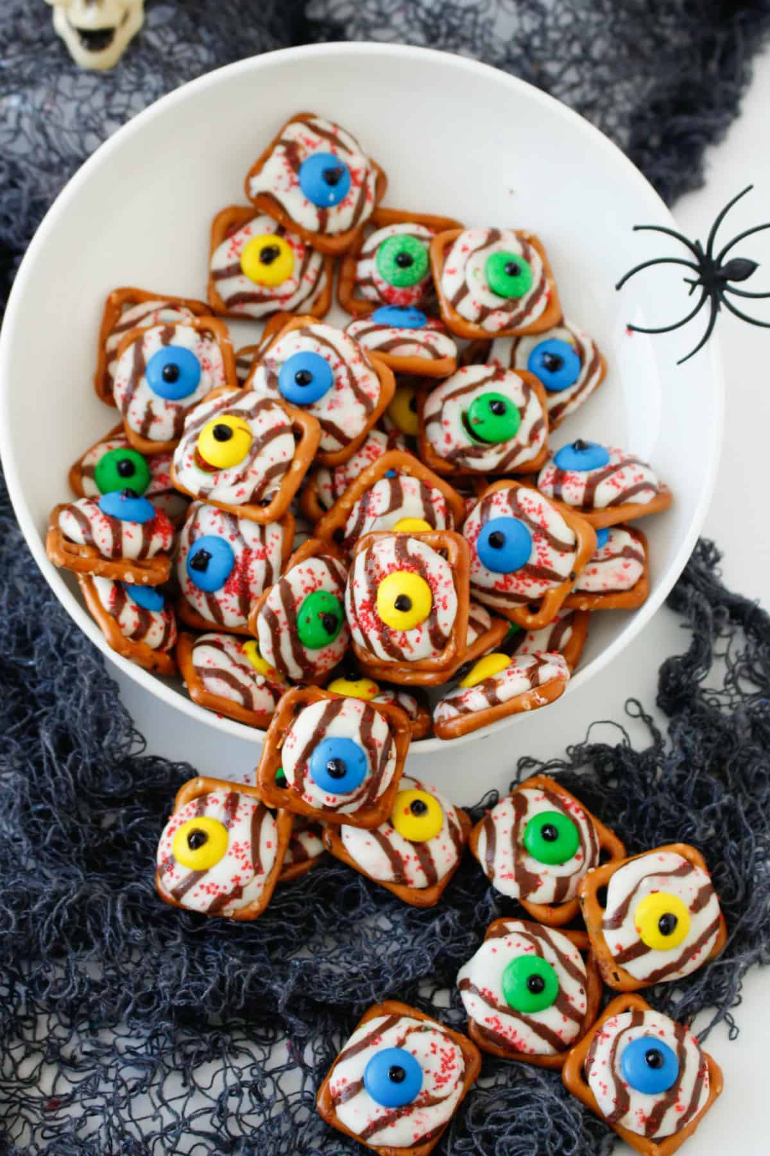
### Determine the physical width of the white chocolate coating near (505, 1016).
2.6 centimetres.

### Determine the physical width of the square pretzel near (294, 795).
2.8 centimetres.

